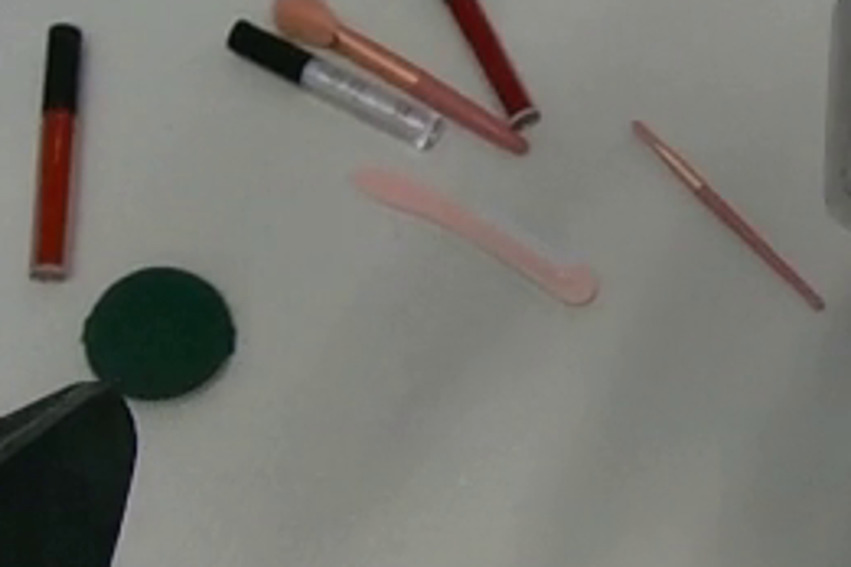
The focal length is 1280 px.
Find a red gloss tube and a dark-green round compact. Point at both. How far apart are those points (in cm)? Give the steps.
Red gloss tube: at (60, 151), depth ≈ 47.4 cm
Dark-green round compact: at (158, 330), depth ≈ 45.5 cm
Offset in the image plane ≈ 7.9 cm
Depth offset = 47.4 − 45.5 = 1.9 cm
Distance = √(offset in the image plane² + depth offset²) = √(7.9² + 1.9²) = 8.1 cm
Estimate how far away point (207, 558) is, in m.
0.434
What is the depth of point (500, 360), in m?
0.472
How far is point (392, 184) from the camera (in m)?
0.492
